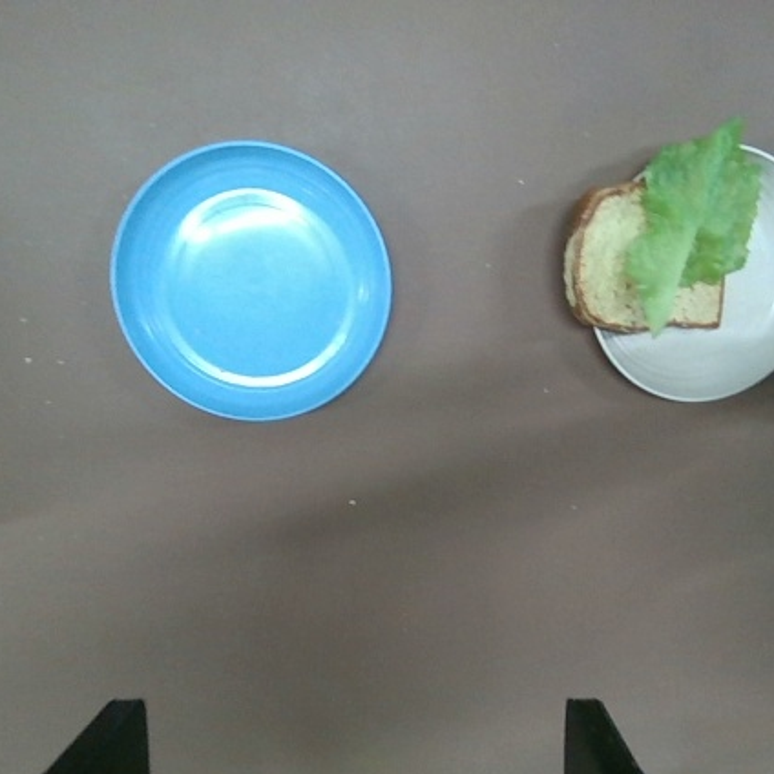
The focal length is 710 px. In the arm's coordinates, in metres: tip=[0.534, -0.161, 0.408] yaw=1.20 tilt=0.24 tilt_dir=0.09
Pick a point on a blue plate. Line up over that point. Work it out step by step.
Blue plate: at (249, 269)
Going straight down, the gripper lands at: (332, 373)
Error right in the picture ≈ -0.058 m
Error up in the picture ≈ 0.079 m
Picture right, in the arm's axes = (cos(yaw), sin(yaw)) = (cos(1.20), sin(1.20)) = (0.362, 0.932)
Picture up, in the arm's axes = (-sin(yaw), cos(yaw)) = (-0.932, 0.362)
Move = error right × picture right + error up × picture up = -0.058 × (0.362, 0.932) + 0.079 × (-0.932, 0.362) = (-0.095, -0.025) m
Goal = tip + move = (0.534, -0.161) + (-0.095, -0.025) = (0.439, -0.186) m
Length of the move = √((-0.095)² + (-0.025)²) = 0.098 m
Lined up already (within 0.02 m)? 0.098 ≥ 0.02, so no
